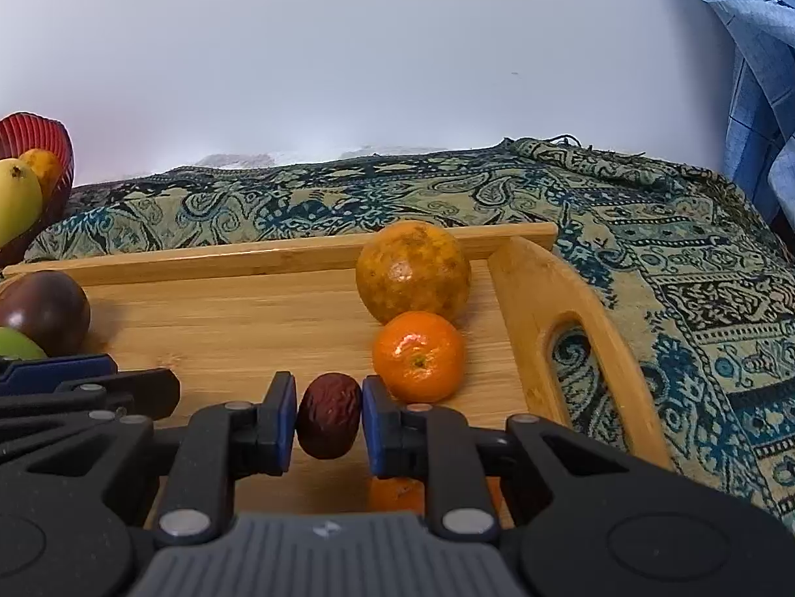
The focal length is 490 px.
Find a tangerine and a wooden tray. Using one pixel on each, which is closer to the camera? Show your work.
Tangerine: pixel (419, 352), depth ≈ 17.6 cm
Wooden tray: pixel (227, 316), depth ≈ 25.4 cm
Comparison: 17.6 < 25.4
Answer: tangerine
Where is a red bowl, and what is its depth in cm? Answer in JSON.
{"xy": [21, 131], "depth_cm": 45.2}
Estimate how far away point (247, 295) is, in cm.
26.8
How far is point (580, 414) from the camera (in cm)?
17.8
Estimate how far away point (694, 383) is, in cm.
17.4
